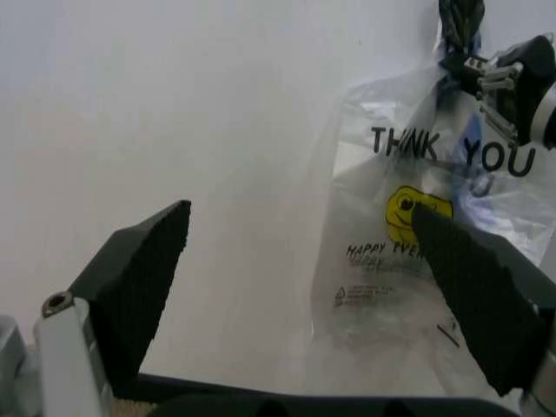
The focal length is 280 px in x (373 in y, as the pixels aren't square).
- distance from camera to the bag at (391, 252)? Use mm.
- 411 mm
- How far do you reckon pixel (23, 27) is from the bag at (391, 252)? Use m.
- 0.596 m
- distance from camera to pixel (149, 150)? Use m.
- 0.452 m
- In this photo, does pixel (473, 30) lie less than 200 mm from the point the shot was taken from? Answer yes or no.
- No
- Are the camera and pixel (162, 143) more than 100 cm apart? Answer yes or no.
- No
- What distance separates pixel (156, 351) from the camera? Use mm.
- 536 mm
